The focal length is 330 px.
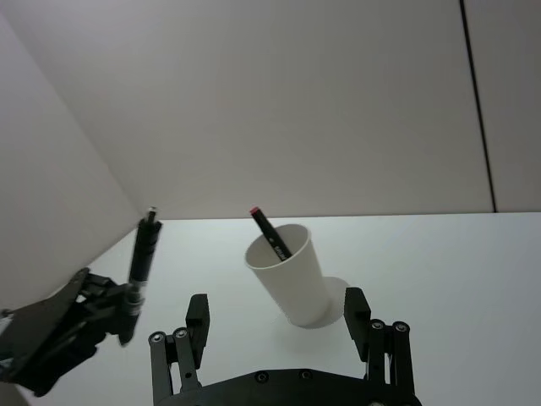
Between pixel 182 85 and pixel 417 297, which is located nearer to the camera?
pixel 417 297

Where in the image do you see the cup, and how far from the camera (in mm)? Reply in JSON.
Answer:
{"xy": [291, 271], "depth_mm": 379}

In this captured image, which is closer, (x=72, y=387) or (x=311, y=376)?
(x=311, y=376)

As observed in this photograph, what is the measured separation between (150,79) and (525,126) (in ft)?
2.071

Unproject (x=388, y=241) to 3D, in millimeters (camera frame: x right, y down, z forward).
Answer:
(184, 59, 511)

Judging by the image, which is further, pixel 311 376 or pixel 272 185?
pixel 272 185

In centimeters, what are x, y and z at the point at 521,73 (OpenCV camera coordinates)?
(27.3, -14.1, 35.6)

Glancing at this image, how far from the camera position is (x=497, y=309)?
35.0 cm

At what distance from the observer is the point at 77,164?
35.96 inches

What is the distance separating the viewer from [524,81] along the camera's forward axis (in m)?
0.359

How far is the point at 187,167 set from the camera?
792mm

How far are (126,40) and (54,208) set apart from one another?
496 millimetres

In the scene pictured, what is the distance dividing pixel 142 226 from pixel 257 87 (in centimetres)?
43.8

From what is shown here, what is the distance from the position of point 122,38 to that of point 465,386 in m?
0.755

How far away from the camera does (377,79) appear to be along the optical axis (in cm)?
44.2

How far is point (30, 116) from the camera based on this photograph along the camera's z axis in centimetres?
83.1

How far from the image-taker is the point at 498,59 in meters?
0.360

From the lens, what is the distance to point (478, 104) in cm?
39.7

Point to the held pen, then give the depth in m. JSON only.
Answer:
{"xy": [144, 251], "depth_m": 0.178}
